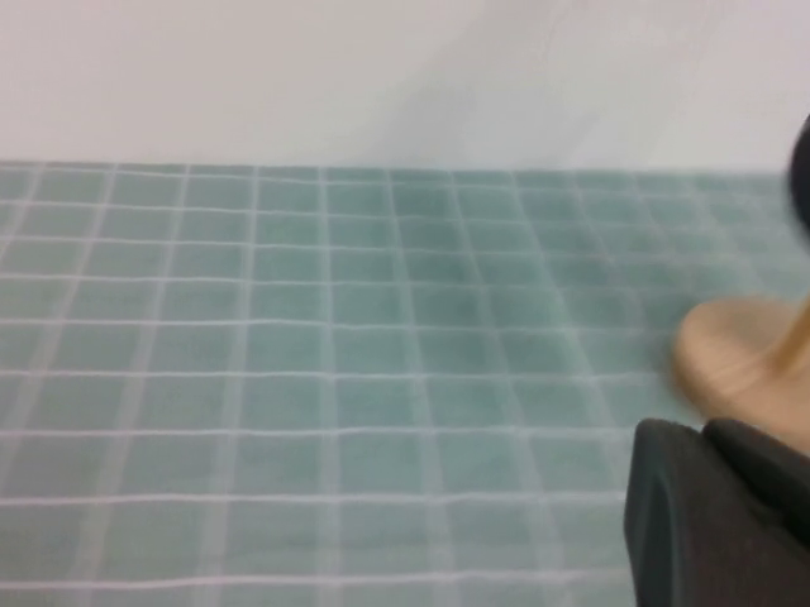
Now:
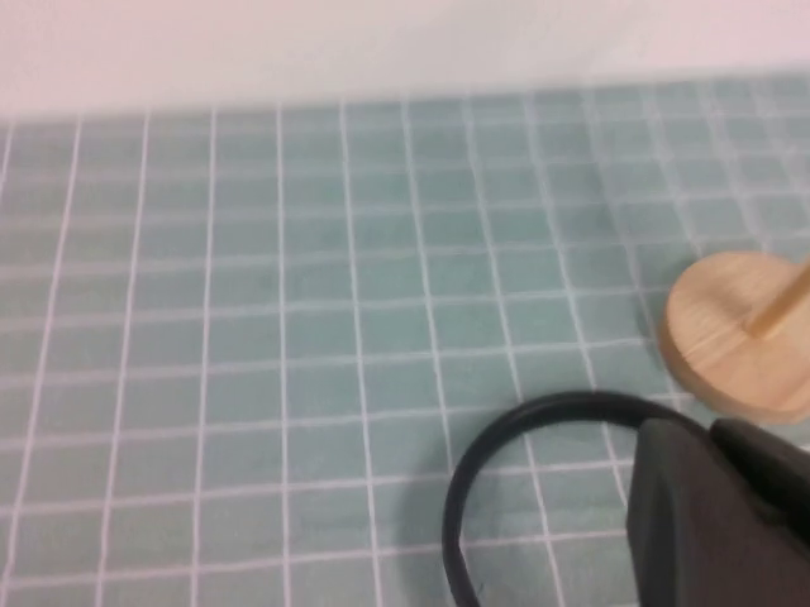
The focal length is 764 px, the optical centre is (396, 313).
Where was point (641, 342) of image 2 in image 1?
[654, 376]
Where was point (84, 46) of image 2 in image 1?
[61, 67]
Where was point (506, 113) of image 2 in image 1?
[492, 184]
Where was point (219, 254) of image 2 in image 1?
[176, 274]
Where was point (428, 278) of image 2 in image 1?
[411, 308]
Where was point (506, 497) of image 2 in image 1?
[508, 523]
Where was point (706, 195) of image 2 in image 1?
[705, 259]
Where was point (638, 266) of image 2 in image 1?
[641, 312]
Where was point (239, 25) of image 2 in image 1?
[226, 59]
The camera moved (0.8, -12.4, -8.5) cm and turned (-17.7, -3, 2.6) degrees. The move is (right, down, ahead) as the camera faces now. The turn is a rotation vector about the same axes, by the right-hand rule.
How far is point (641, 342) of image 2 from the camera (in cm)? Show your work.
In image 1: (654, 376)
Lens distortion: small
Corrected for the turn = (654, 376) rotated by (17.7, 3, -2.6) degrees = (704, 122)
Shift in y = 122 - 342 = -220 px
Pixels from centre = 122 - 313 = -191 px
Depth = (focal length × move down - pixels from centre × move ahead) / shift = (764 × (-12.4) - (-191) × (-8.5)) / (-220) = (-9473.6 - 1623.5) / (-220) = -11097.1 / (-220) = 50.4 cm
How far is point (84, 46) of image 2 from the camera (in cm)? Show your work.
In image 1: (61, 67)
Lens distortion: small
Corrected for the turn = (61, 67) rotated by (17.7, 3, -2.6) degrees = (40, -204)
Shift in y = -204 - 46 = -250 px
Pixels from centre = -204 - 313 = -517 px
Depth = (focal length × move down - pixels from centre × move ahead) / shift = (764 × (-12.4) - (-517) × (-8.5)) / (-250) = (-9473.6 - 4394.5) / (-250) = -13868.1 / (-250) = 55.5 cm
